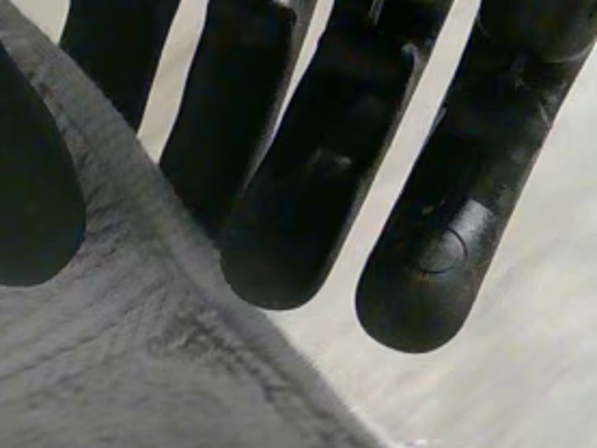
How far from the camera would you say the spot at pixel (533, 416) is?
roughly 60.6 centimeters
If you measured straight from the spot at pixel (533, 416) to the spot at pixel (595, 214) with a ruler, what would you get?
roughly 16.4 centimeters
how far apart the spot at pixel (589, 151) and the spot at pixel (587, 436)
roughly 21.7 centimeters
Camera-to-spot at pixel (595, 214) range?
roughly 67.5 centimeters
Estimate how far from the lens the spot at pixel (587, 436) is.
roughly 60.8 centimeters
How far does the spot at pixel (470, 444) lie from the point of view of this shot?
roughly 59.1 centimeters
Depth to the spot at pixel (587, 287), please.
roughly 65.1 centimeters
